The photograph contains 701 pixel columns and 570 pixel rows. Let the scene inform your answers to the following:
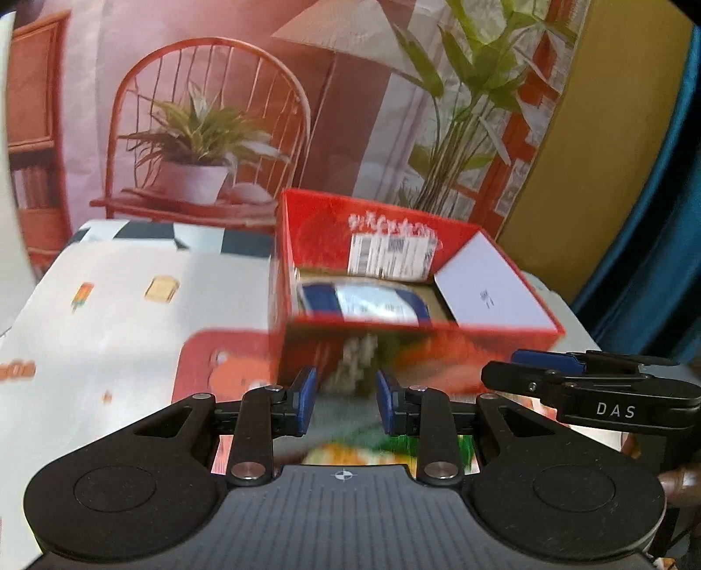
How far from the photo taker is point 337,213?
1.392 ft

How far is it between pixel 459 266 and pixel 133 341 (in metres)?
0.46

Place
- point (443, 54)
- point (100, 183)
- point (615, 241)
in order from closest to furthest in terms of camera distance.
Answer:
point (443, 54) → point (100, 183) → point (615, 241)

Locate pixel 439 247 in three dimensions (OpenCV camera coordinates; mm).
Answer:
(144, -74, 485)

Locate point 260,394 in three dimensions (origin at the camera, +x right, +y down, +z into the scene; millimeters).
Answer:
(-26, 31, 98)

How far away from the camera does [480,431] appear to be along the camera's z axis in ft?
0.27

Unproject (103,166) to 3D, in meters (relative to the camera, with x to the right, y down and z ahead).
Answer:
(-0.501, -0.269, 0.505)

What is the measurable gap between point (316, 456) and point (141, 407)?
0.18m

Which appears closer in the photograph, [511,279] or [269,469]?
[269,469]

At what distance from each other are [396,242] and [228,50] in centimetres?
44.8

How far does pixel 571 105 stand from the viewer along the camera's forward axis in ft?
1.73

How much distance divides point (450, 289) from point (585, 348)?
0.36 metres

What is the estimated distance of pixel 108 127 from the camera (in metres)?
0.46

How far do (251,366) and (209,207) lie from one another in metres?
0.43

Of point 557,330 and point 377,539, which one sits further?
point 557,330

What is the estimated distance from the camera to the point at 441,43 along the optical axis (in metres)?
0.46

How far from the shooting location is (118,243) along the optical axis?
42.5 cm

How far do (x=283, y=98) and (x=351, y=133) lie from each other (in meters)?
0.15

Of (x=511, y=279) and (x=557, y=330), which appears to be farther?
(x=511, y=279)

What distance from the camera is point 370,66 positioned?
19.19 inches

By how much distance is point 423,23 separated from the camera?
1.418ft

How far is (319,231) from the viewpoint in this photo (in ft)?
1.43

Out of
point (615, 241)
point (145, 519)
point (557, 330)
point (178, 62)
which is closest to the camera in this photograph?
point (145, 519)
